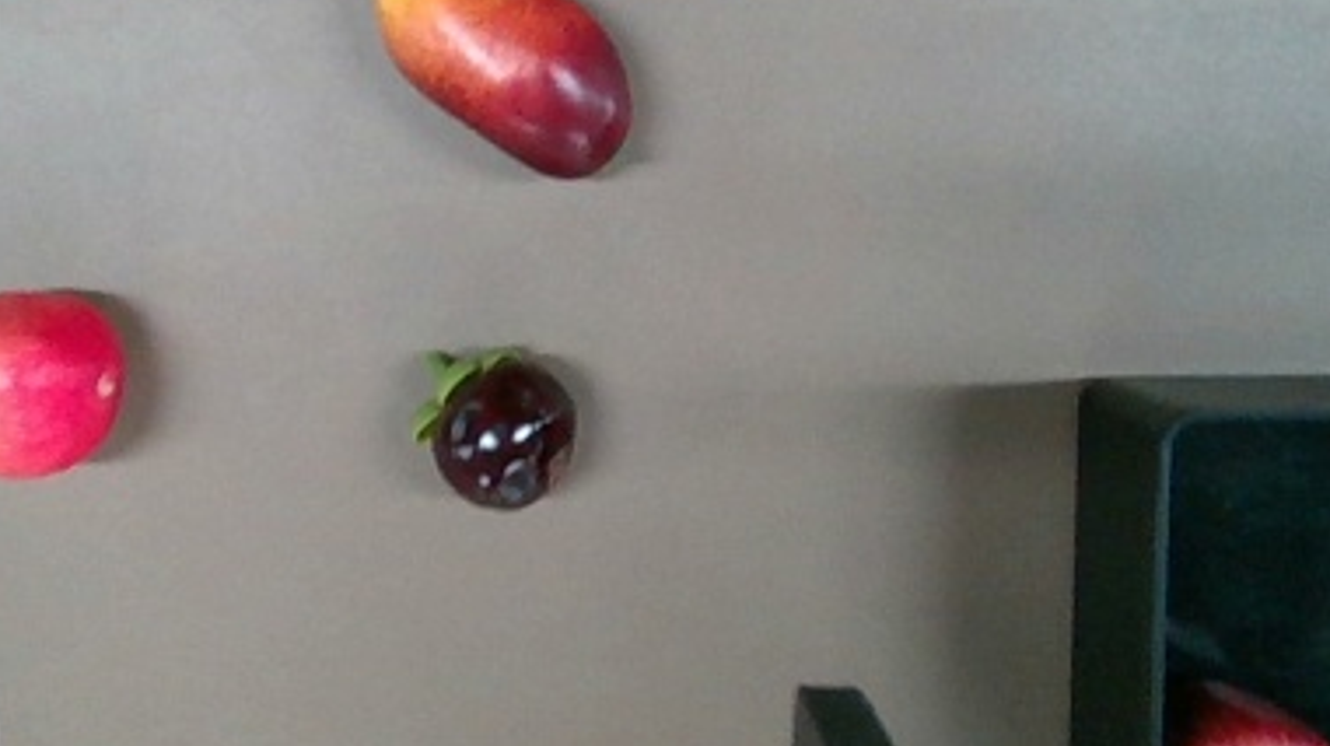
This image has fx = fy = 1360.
(1) Pulling the plain pinkish-red round fruit at pixel [22, 383] toward the side edge of the photo it's farthest from: right or left?
Solution: right
(2) Of two statements, 'the plain pinkish-red round fruit at pixel [22, 383] is left of the centre' and 'the plain pinkish-red round fruit at pixel [22, 383] is right of the centre', which is false, the first or the second?
Solution: the second
